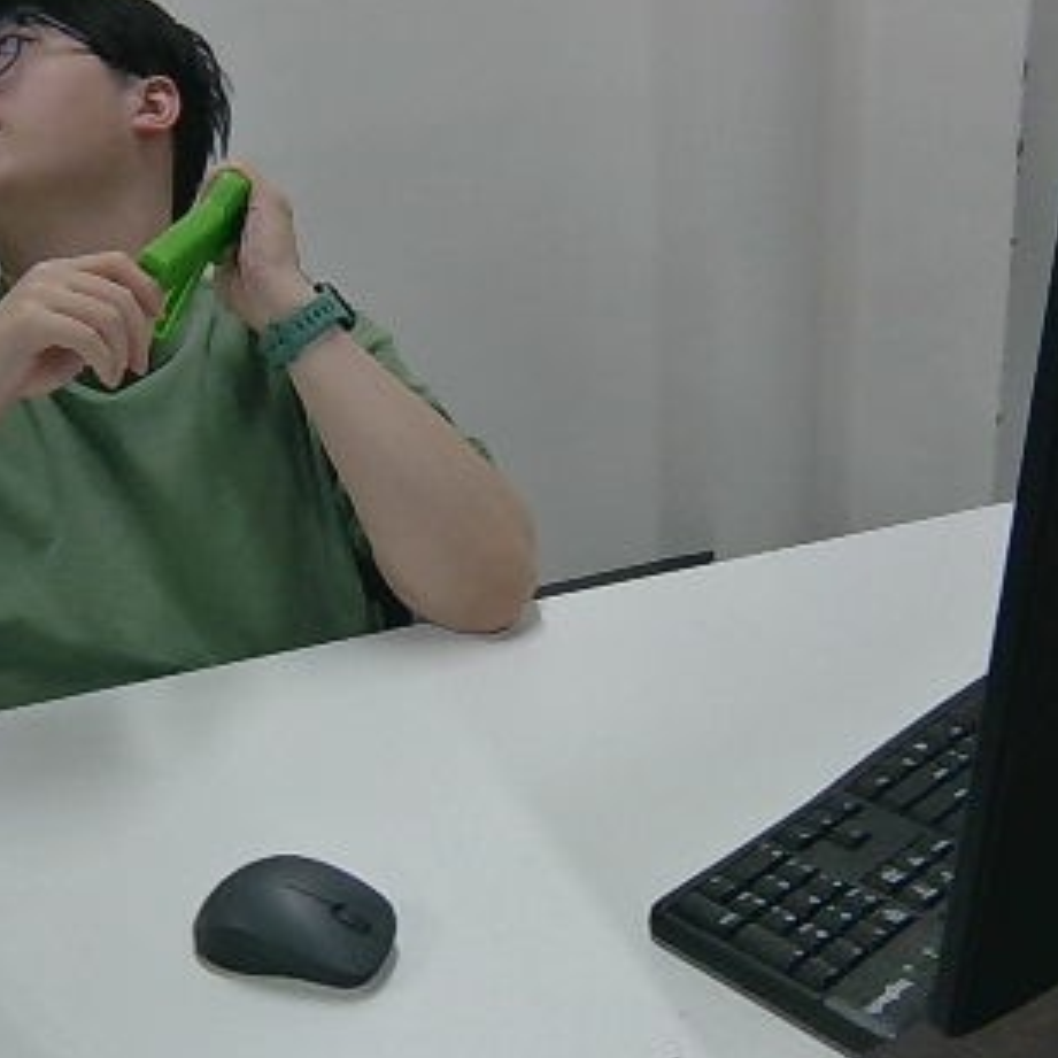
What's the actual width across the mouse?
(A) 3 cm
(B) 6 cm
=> (B)
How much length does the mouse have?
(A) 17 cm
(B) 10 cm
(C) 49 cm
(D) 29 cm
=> (B)
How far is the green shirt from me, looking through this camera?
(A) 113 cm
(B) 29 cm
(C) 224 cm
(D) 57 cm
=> (A)
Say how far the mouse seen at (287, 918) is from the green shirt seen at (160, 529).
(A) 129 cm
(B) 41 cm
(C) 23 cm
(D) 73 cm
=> (B)
